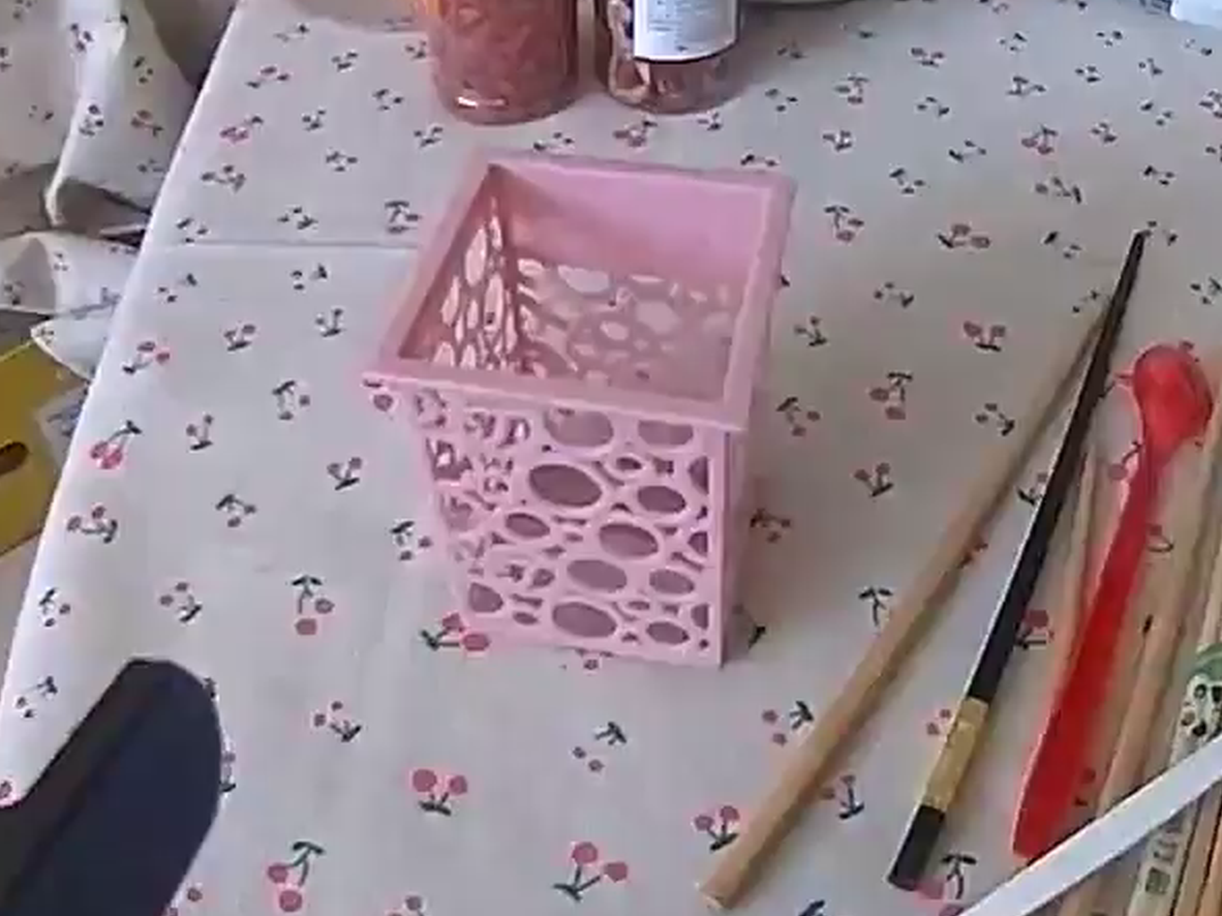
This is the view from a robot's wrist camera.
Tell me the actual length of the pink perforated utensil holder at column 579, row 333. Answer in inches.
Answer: Approx. 4.6 inches
